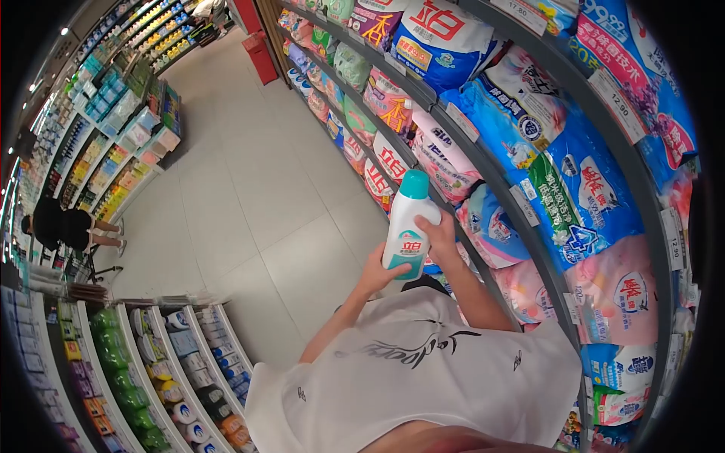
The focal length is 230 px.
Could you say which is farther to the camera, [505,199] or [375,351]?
[505,199]

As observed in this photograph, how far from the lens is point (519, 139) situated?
0.391 meters

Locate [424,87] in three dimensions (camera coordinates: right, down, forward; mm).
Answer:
(184, -373, 491)

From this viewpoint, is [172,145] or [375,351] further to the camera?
[172,145]

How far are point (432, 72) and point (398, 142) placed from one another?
1.288ft

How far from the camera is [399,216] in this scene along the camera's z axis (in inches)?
15.65

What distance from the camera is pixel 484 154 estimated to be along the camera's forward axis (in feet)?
1.459

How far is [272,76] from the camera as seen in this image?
211.4 centimetres

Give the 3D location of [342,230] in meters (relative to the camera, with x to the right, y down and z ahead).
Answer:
(-0.077, -0.013, 1.747)

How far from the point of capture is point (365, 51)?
0.604 metres

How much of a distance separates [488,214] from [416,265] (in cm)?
29.3

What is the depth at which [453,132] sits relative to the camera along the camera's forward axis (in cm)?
48.9

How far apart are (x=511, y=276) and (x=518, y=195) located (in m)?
0.299

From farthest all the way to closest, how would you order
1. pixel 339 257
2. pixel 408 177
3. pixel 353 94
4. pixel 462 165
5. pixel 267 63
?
pixel 267 63
pixel 339 257
pixel 353 94
pixel 462 165
pixel 408 177

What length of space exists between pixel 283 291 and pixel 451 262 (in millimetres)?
1446

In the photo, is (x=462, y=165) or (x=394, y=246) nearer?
(x=394, y=246)

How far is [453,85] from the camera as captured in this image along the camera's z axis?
44.3 centimetres

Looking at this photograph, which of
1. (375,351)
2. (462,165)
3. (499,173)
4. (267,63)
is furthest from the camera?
(267,63)

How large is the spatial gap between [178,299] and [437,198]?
4.782 feet

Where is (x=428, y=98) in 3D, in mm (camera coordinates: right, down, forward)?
(193, -345, 505)

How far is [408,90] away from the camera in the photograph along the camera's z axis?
1.793 feet

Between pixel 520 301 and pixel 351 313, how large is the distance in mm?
522

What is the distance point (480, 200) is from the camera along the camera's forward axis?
598mm
